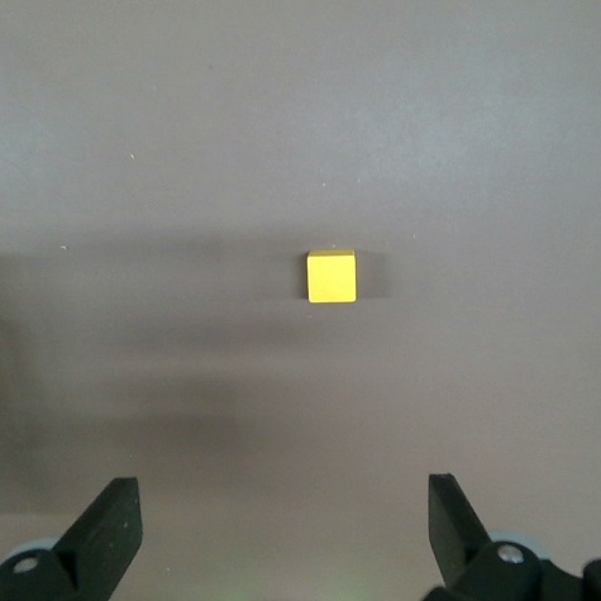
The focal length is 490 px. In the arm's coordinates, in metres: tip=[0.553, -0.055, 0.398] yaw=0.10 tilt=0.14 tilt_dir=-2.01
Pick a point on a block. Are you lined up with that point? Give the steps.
Block: pixel (332, 268)
Where the gripper would land: (328, 281)
Gap right in the picture ≈ 0.003 m
Gap up in the picture ≈ 0.013 m
Picture right, in the arm's axes = (cos(yaw), sin(yaw)) = (cos(0.10), sin(0.10)) = (0.995, 0.100)
Picture up, in the arm's axes = (-sin(yaw), cos(yaw)) = (-0.100, 0.995)
Move = gap right * picture right + gap up * picture up = 0.003 * (0.995, 0.100) + 0.013 * (-0.100, 0.995) = (0.002, 0.013) m
Goal = tip + move = (0.553, -0.055) + (0.002, 0.013) = (0.555, -0.042) m
Length of the move = sqrt(0.002^2 + 0.013^2) = 0.013 m
Lined up (within 0.02 m)? 0.013 < 0.02, so yes
